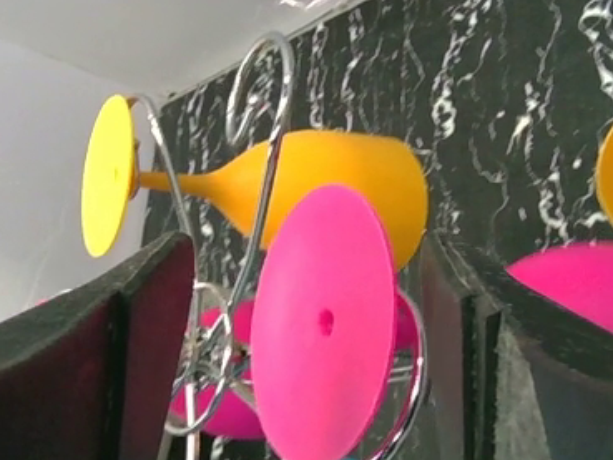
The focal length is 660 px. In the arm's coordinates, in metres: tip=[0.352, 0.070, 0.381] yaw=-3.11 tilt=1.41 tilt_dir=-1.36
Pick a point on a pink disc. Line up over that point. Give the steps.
Pink disc: at (324, 324)
Going straight down, the gripper lands at: (375, 263)
Offset right in the picture ≈ -0.025 m
Offset up in the picture ≈ -0.010 m
Picture right, in the arm's axes = (cos(yaw), sin(yaw)) = (cos(-3.11), sin(-3.11)) = (-1.000, -0.032)
Picture up, in the arm's axes = (-sin(yaw), cos(yaw)) = (0.032, -1.000)
Move = offset right * picture right + offset up * picture up = -0.025 * (-1.000, -0.032) + (-0.010) * (0.032, -1.000) = (0.025, 0.011) m
New position = tip + move = (0.352, 0.070) + (0.025, 0.011) = (0.377, 0.081) m
Length of the move = sqrt(0.025^2 + 0.011^2) = 0.027 m
Already lined up (within 0.02 m)? 0.027 >= 0.02, so no
